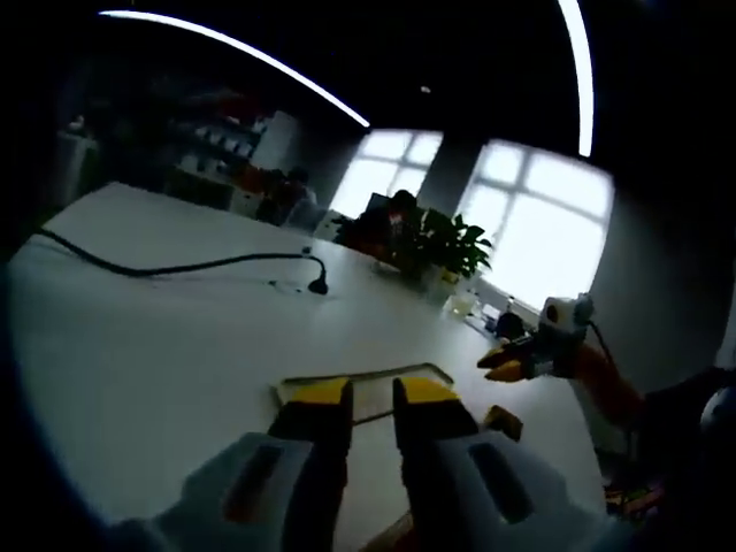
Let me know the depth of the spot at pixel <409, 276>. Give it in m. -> 1.12
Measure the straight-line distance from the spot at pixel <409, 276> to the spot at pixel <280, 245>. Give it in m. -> 0.65
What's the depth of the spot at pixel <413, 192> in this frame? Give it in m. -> 3.15
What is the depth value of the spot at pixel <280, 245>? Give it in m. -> 0.65
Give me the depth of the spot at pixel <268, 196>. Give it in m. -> 2.53
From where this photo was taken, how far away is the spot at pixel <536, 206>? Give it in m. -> 2.10
